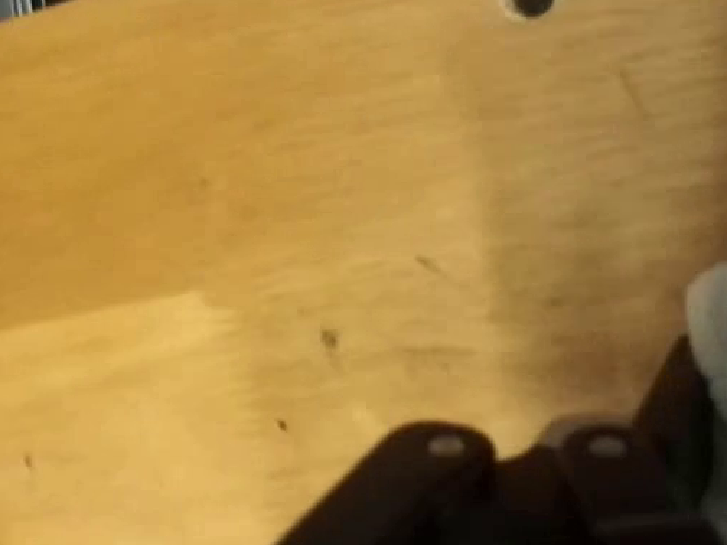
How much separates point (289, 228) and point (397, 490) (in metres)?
0.11

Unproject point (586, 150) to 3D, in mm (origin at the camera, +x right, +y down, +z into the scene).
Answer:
(42, -23, 194)

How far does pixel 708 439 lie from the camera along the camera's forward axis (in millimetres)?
125

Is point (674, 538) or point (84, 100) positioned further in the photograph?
point (84, 100)

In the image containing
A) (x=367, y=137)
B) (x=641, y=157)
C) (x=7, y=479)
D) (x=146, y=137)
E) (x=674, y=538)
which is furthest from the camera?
(x=7, y=479)

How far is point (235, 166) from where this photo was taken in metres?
0.23

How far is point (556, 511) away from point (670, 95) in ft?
0.33

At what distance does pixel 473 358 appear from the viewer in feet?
0.69

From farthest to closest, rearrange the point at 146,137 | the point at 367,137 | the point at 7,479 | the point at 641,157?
1. the point at 7,479
2. the point at 146,137
3. the point at 367,137
4. the point at 641,157

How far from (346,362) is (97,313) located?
6.0 centimetres

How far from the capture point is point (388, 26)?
206 mm

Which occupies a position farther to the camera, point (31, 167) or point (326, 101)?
point (31, 167)

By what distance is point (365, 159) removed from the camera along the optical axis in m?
0.21

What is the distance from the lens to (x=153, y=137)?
0.760 ft

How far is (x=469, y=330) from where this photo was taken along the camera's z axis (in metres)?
0.21

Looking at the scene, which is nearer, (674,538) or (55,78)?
(674,538)

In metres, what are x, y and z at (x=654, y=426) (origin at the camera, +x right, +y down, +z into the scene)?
(0.037, 0.020, 0.130)

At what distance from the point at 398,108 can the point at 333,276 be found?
37 millimetres

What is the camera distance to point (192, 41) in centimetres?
22.4

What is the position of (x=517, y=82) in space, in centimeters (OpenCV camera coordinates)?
(2.9, -3.6, 19.7)

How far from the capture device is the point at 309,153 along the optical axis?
0.22 metres

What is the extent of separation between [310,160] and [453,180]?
31 millimetres

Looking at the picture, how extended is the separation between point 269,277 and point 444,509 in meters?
0.12
